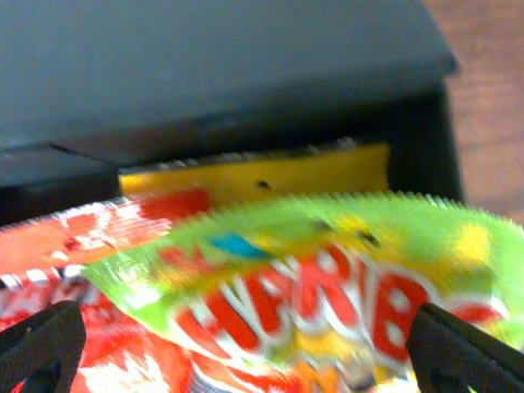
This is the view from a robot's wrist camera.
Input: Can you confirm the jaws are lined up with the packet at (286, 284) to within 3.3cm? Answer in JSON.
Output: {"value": true}
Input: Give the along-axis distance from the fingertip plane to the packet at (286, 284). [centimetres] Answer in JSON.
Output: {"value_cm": 0.8}
